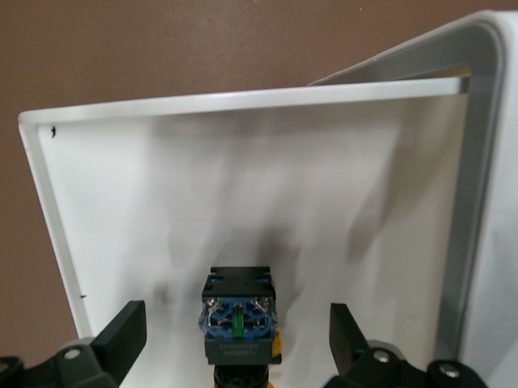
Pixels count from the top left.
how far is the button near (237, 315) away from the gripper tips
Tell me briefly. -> 0.8 in, roughly.
